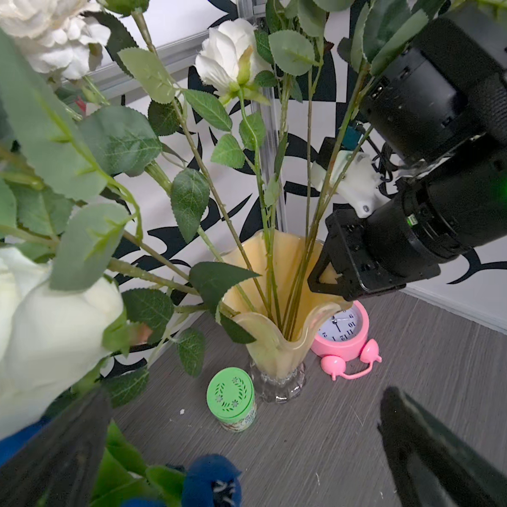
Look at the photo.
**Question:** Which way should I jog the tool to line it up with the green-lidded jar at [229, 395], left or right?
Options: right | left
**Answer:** left

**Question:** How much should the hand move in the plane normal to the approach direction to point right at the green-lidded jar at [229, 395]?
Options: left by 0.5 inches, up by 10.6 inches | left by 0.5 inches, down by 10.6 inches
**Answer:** left by 0.5 inches, down by 10.6 inches

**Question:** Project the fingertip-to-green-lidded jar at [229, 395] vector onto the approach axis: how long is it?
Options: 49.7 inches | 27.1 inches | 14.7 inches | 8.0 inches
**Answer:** 8.0 inches

